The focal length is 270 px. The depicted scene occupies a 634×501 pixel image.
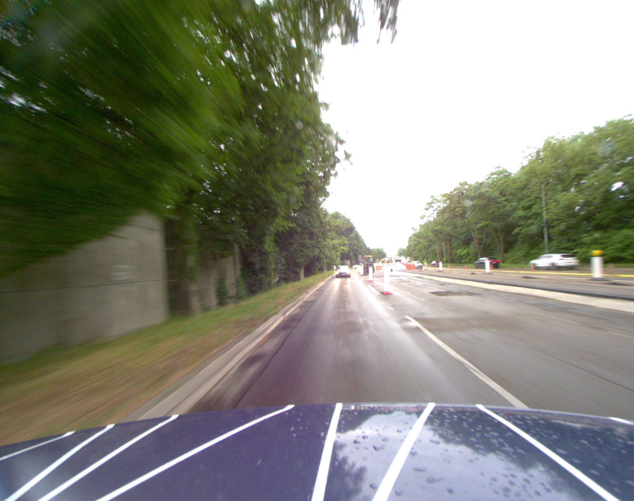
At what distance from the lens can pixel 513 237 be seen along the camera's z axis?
41209 mm

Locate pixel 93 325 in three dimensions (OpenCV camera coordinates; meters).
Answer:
(-5.09, 1.76, 6.71)

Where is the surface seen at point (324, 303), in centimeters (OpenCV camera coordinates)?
(41, 229, 1156)

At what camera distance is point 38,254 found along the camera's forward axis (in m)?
6.16

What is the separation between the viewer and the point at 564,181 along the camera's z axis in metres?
27.1

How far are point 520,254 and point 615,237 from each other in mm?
13695

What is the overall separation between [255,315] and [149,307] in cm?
290

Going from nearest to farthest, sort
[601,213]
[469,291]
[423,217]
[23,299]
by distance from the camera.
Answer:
[23,299], [469,291], [601,213], [423,217]

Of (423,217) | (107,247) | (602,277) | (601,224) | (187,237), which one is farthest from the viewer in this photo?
(423,217)

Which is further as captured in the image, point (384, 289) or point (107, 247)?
point (384, 289)

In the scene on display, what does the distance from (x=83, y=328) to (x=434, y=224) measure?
63.6m

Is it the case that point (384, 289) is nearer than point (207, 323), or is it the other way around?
point (207, 323)

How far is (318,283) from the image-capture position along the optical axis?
71.8 ft

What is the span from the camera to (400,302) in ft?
35.7

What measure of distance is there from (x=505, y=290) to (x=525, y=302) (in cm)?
402

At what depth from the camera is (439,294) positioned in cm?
1310

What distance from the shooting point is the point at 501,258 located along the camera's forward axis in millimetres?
40893

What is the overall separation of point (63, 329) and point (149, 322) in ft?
6.29

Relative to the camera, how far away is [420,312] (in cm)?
856

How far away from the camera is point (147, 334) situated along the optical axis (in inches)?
271

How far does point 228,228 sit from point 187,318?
4.04 meters

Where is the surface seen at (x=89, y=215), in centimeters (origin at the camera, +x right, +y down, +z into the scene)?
(-518, -76, 686)

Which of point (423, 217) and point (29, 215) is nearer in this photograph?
point (29, 215)
